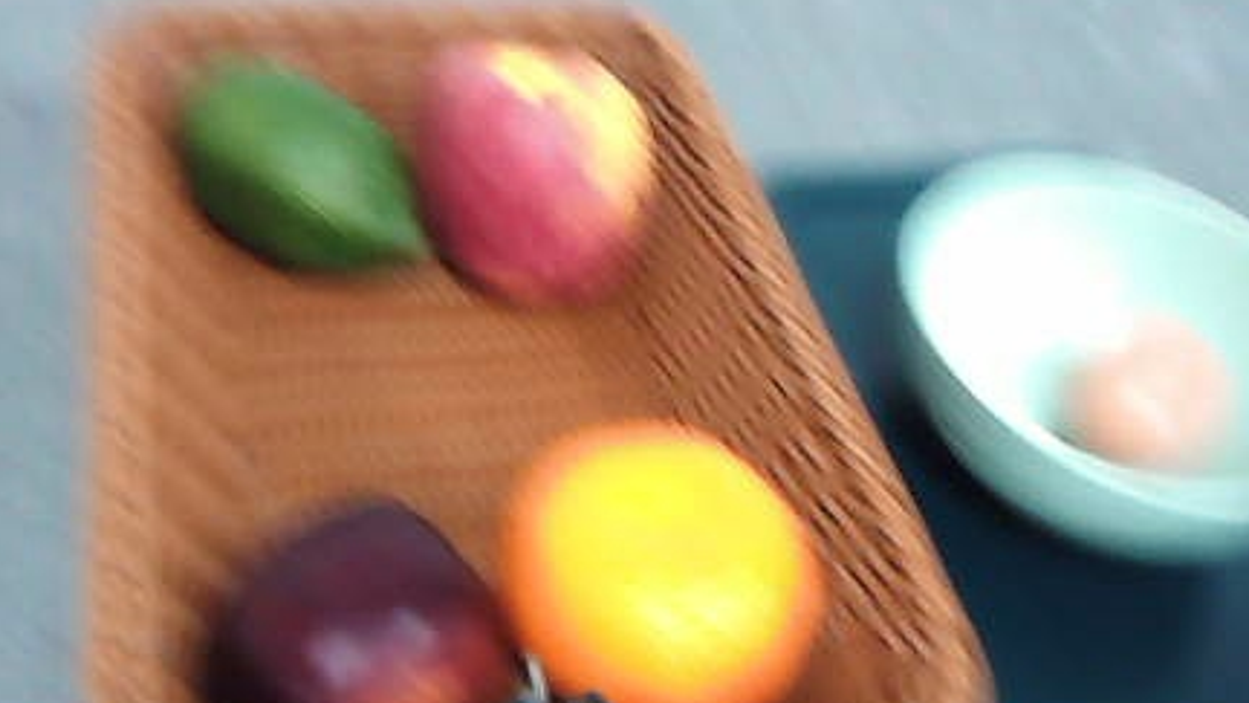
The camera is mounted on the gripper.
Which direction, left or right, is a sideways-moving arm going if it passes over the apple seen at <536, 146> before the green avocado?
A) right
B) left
B
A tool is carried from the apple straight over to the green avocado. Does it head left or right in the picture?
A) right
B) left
B
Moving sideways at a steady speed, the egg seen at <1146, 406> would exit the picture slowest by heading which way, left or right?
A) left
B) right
A
